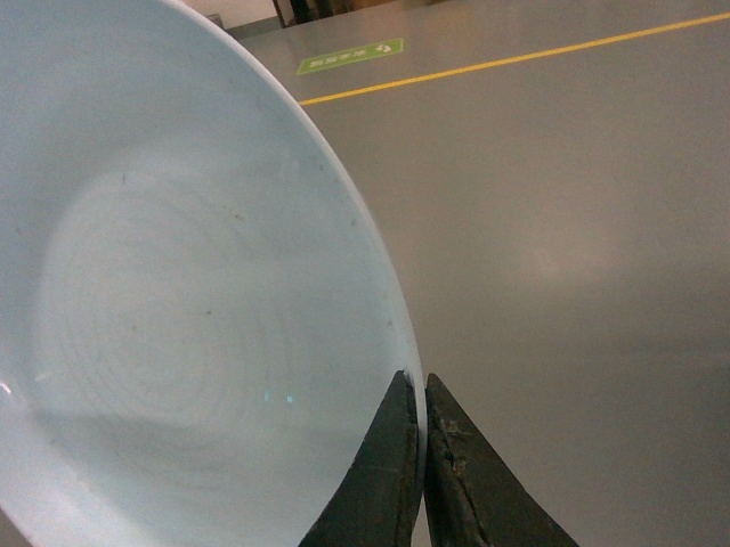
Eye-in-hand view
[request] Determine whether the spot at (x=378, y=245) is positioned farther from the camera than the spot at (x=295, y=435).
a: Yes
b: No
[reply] b: No
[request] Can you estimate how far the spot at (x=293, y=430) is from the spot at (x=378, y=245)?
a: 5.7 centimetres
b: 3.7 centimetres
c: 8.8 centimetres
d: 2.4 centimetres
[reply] a: 5.7 centimetres
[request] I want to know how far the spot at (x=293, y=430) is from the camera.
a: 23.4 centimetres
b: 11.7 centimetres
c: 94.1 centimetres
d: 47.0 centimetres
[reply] b: 11.7 centimetres
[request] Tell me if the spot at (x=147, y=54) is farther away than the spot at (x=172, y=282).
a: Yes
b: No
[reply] b: No
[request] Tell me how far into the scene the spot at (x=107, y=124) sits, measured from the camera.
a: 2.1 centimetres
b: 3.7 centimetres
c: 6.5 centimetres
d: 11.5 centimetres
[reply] d: 11.5 centimetres
